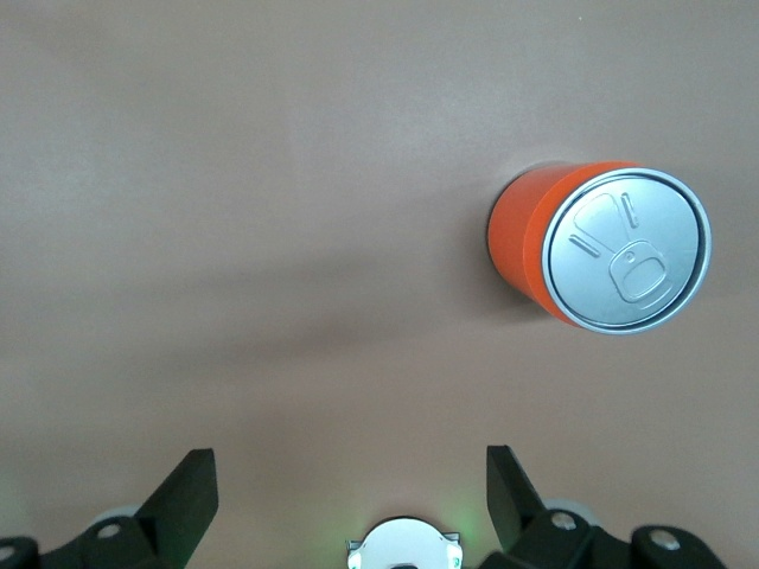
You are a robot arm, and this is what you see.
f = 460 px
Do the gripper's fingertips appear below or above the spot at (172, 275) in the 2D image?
Below
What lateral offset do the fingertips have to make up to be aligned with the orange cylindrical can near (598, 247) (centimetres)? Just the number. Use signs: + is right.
22.0
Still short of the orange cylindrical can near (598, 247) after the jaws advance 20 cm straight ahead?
Yep
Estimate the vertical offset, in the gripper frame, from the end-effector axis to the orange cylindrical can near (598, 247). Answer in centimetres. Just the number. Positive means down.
-6.5
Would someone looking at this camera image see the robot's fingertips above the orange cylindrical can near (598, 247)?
Nope
